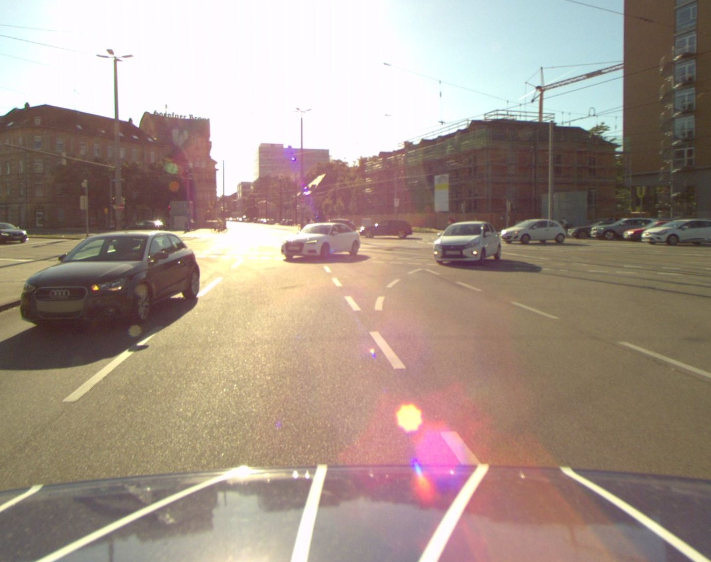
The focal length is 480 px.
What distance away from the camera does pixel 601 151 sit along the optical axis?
206ft

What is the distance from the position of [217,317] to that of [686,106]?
72.8 m

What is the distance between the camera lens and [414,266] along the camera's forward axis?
1668 centimetres

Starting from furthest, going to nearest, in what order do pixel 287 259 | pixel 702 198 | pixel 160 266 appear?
1. pixel 702 198
2. pixel 287 259
3. pixel 160 266

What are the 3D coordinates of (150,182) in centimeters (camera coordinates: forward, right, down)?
(7581, -3447, -1646)

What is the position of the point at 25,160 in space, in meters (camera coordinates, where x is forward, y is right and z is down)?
(66.52, -49.76, -18.08)

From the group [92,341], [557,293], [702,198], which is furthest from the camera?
[702,198]

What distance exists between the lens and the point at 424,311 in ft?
29.0

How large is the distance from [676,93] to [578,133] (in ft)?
56.2

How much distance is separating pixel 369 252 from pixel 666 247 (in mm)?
15218

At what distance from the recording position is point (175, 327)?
7.52 m

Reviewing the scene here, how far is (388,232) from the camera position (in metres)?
37.5

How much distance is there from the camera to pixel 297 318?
8.05 meters

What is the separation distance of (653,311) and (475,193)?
5333 centimetres

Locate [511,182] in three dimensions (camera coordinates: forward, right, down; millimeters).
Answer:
(58734, 18945, -12279)

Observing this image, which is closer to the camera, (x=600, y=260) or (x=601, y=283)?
(x=601, y=283)

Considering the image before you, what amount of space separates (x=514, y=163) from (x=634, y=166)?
24.9 meters

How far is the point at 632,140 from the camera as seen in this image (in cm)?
7034

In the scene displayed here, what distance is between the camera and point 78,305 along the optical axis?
7016 millimetres

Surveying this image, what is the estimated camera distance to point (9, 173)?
6852 cm

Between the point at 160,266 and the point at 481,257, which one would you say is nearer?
the point at 160,266

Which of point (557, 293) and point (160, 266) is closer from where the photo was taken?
point (160, 266)

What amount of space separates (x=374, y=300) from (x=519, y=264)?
369 inches
